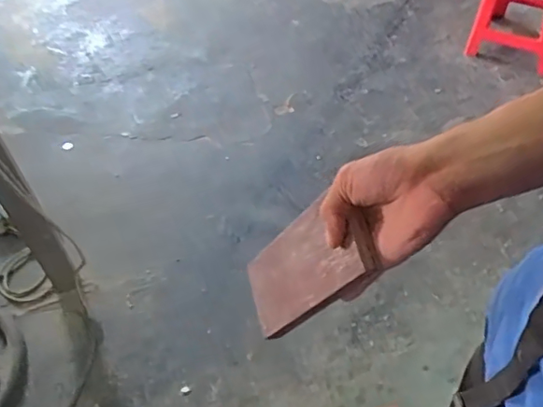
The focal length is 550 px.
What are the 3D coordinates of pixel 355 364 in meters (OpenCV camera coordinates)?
(0.211, 0.404, 1.368)

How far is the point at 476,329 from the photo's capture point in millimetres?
1392

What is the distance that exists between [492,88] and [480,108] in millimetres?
107

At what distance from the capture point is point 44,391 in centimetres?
135.8

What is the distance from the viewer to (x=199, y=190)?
5.870ft

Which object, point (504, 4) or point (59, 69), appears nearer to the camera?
point (504, 4)

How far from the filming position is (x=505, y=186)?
1.267 ft

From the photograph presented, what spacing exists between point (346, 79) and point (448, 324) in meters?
1.164

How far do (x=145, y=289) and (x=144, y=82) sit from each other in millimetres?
1030

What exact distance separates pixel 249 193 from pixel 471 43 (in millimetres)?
1018

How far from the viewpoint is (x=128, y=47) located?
8.095ft

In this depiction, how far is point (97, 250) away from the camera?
1593 millimetres

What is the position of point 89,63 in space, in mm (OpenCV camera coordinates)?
(-800, -618, 2398)

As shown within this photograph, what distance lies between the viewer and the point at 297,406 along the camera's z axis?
130.7 centimetres

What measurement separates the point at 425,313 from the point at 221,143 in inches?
37.05

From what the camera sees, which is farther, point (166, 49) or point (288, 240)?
point (166, 49)

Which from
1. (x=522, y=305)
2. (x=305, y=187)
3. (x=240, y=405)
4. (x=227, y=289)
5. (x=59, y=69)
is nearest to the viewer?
(x=522, y=305)

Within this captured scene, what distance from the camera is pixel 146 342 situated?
57.05 inches

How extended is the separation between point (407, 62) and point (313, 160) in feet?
1.996

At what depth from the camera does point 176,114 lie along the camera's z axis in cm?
214.2

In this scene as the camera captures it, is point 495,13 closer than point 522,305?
No

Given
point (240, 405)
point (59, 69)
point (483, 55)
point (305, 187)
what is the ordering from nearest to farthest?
point (240, 405)
point (305, 187)
point (483, 55)
point (59, 69)

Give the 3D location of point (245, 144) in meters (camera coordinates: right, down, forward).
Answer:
(-0.093, -0.211, 1.943)
